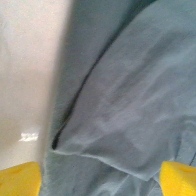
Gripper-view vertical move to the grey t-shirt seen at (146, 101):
up
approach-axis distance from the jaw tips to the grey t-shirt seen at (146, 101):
5 cm
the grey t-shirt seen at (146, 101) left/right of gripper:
right
